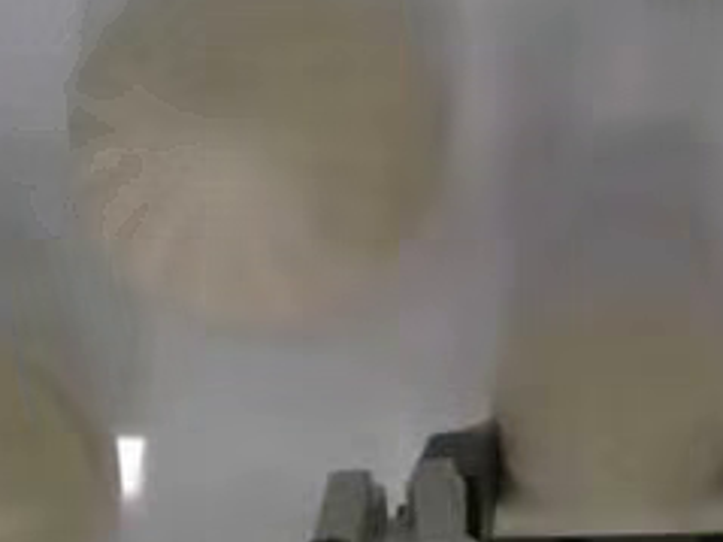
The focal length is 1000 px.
Question: Does point (346, 46) lie beyond 10 cm of the camera?
[A] Yes
[B] No
Answer: [A] Yes

Question: Find out if point (685, 458) is farther than 40 cm from the camera
[A] Yes
[B] No
Answer: [B] No

Question: Is distance camera to point (313, 355) smaller than 20 cm?
[A] Yes
[B] No
Answer: [B] No

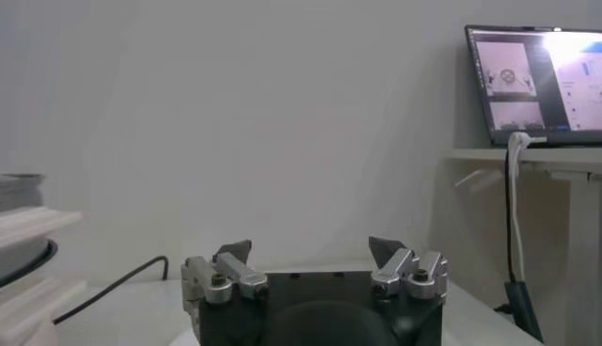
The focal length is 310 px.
Question: Does point (159, 86) lie beyond 23 cm of the camera?
[A] No
[B] Yes
Answer: [B] Yes

Question: Find out if point (152, 88) is farther than 100 cm from the camera
[A] No
[B] Yes
Answer: [A] No

Question: Is distance camera to point (399, 82) smaller than 160 cm?
[A] No
[B] Yes
Answer: [B] Yes

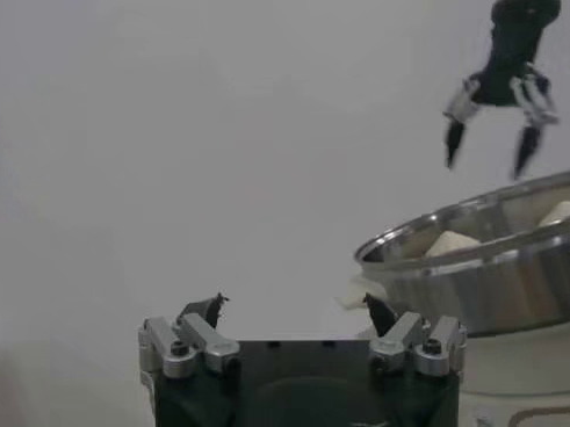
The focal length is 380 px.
Question: Does point (397, 76) lie beyond 170 cm of the camera?
[A] No
[B] Yes
Answer: [A] No

Question: Find out if point (298, 164) is farther than 39 cm from the camera
[A] No
[B] Yes
Answer: [B] Yes

Question: Is distance camera to point (253, 265) smaller than 90 cm?
[A] Yes
[B] No
Answer: [A] Yes

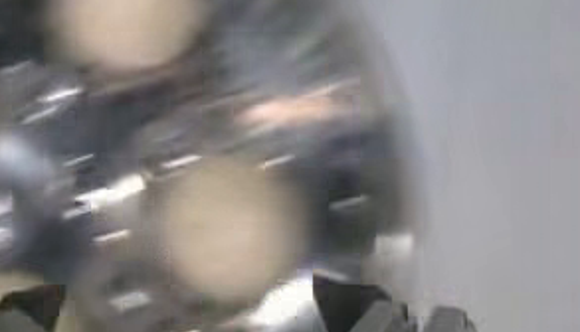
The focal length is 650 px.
Question: Does point (250, 163) lie beyond 10 cm of the camera?
[A] Yes
[B] No
Answer: [A] Yes

Question: Find out if point (468, 2) is farther than 50 cm from the camera
[A] No
[B] Yes
Answer: [B] Yes

Question: Is distance camera to point (313, 38) smaller than 70 cm?
[A] Yes
[B] No
Answer: [A] Yes

